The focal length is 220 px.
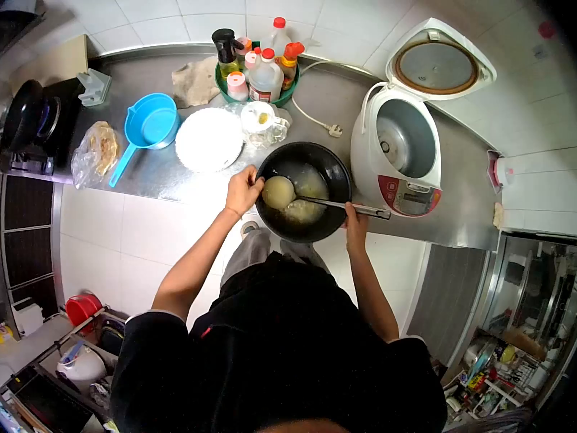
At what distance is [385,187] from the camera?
46.5cm

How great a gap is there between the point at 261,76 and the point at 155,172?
0.43 meters

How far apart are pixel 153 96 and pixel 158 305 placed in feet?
1.91

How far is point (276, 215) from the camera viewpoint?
1.983ft

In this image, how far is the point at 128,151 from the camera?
0.49 m

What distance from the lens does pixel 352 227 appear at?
0.47 m

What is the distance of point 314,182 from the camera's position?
633 millimetres

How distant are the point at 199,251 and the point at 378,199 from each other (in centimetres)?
40.8

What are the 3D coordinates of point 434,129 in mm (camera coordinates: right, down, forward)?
(444, -255, 521)

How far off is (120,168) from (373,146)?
678 millimetres

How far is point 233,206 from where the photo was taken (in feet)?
1.40

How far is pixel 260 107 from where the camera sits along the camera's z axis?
0.49m

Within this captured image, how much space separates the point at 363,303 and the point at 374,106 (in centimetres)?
47.4

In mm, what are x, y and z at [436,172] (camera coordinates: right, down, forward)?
(431, -124, 528)

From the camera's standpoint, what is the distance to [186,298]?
1.146ft

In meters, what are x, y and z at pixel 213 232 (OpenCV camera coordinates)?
(-0.138, 0.029, 0.389)

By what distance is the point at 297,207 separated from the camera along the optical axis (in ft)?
2.06

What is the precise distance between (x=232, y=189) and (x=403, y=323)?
85.66 inches
